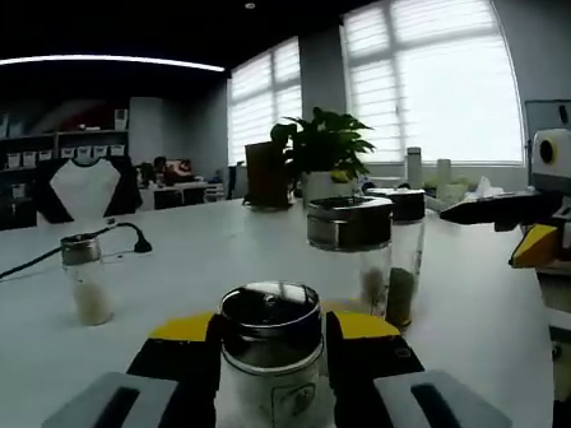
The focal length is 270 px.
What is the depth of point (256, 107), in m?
3.789
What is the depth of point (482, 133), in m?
1.633
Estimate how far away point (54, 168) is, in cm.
80.1
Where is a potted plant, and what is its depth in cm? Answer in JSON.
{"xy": [323, 161], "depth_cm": 91.7}
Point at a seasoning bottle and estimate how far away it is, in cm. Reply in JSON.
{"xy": [79, 249], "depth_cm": 20.0}
